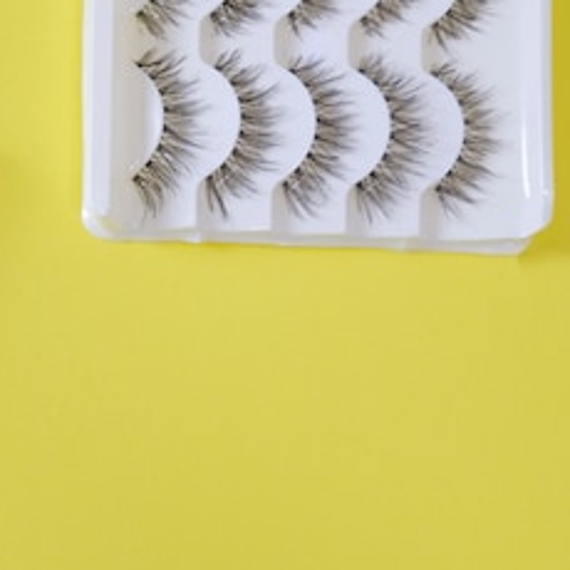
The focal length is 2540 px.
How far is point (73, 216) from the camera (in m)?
0.53
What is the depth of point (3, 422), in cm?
52.7
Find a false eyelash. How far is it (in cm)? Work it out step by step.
Location: (172, 130)
Edges: (154, 214), (177, 55)
Size in the image = sqrt((177 - 154)^2 + (214 - 55)^2) = 161 px
Actual size: about 3.3 cm
Depth = focal length * actual size / size in the image = 2540 * 3.3 / 161 = 52.1 cm
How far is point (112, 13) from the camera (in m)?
0.53
